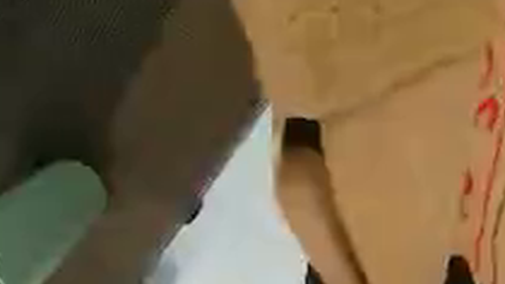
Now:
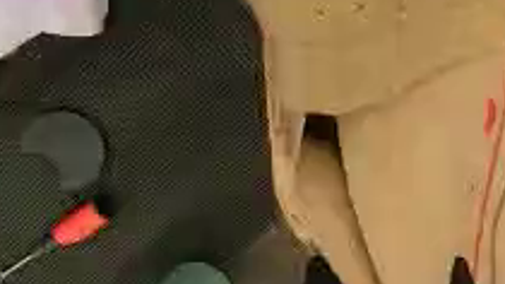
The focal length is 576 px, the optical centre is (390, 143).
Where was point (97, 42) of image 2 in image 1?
out of view
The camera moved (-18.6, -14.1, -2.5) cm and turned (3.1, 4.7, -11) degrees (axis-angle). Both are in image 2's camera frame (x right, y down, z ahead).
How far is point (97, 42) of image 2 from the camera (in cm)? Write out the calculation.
In image 1: out of view, so can't triangulate
Depth by eye ≈ 51.1 cm
